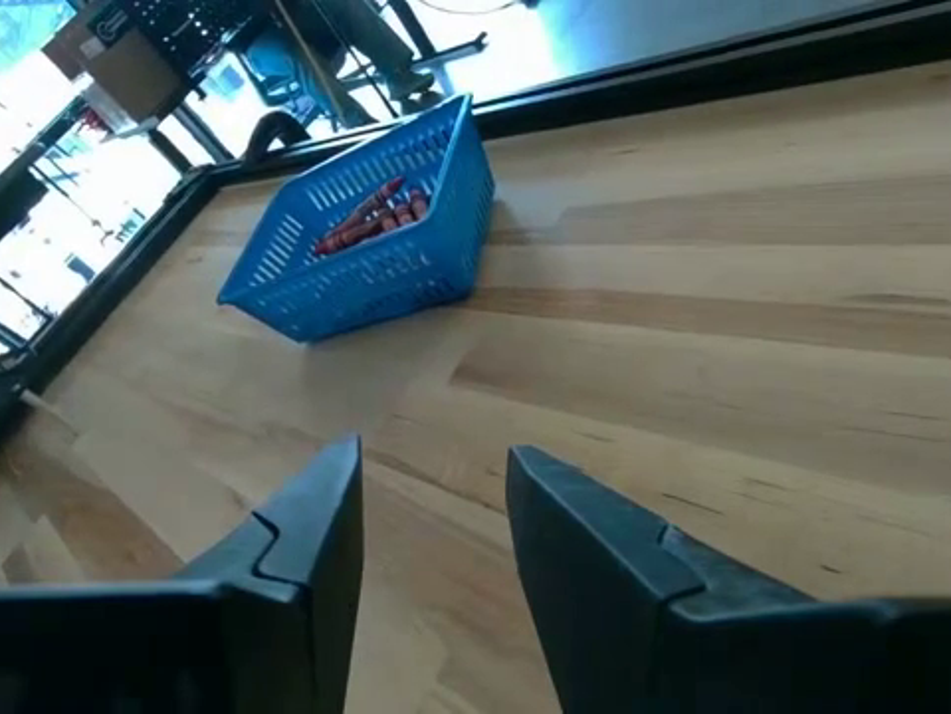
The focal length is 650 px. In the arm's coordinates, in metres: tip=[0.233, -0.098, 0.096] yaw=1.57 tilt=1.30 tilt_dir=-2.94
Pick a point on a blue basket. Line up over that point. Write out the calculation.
Blue basket: at (341, 298)
Going straight down, the gripper lands at: (677, 695)
Gap right in the picture: about -0.096 m
Gap up in the picture: about 0.216 m
Picture right, in the arm's axes = (cos(yaw), sin(yaw)) = (cos(1.57), sin(1.57)) = (0.001, 1.000)
Picture up, in the arm's axes = (-sin(yaw), cos(yaw)) = (-1.000, 0.001)
Move = gap right * picture right + gap up * picture up = -0.096 * (0.001, 1.000) + 0.216 * (-1.000, 0.001) = (-0.216, -0.096) m
New position = tip + move = (0.233, -0.098) + (-0.216, -0.096) = (0.017, -0.194) m
Length of the move = sqrt((-0.216)^2 + (-0.096)^2) = 0.236 m
Lined up before moving (within 0.02 m)? 0.236 >= 0.02, so no
